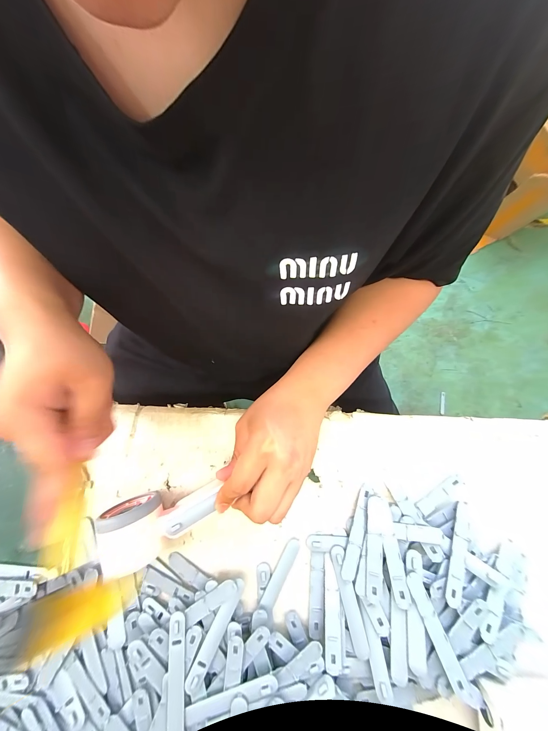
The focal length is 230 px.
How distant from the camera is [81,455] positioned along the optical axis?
18.2cm

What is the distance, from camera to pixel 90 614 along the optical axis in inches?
5.16

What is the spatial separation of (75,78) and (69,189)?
0.06 meters

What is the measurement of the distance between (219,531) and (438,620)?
227 mm

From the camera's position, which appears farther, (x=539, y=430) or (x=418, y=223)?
(x=539, y=430)

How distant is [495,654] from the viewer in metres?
0.21

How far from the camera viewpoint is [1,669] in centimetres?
23.2

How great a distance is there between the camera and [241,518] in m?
0.26

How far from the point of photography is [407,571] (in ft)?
0.78

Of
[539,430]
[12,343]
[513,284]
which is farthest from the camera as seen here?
[513,284]

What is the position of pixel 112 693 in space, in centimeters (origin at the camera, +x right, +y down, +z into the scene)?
(-15.6, 31.7, 22.7)

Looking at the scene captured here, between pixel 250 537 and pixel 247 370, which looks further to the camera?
pixel 247 370

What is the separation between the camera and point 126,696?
22.5 centimetres

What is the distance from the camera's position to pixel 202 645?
229 millimetres

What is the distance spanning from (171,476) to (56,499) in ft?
0.42

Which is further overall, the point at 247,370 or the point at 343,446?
the point at 247,370

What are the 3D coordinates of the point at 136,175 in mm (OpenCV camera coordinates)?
(-95, -131, 162)

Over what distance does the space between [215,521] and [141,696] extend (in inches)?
6.14

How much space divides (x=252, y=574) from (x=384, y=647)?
0.462 feet

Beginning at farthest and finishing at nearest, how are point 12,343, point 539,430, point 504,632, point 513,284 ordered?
point 513,284
point 539,430
point 504,632
point 12,343

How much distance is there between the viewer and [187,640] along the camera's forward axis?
0.753ft

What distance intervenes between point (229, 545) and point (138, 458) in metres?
0.15

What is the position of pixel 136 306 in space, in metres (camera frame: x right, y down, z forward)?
(-0.150, -0.065, 0.256)
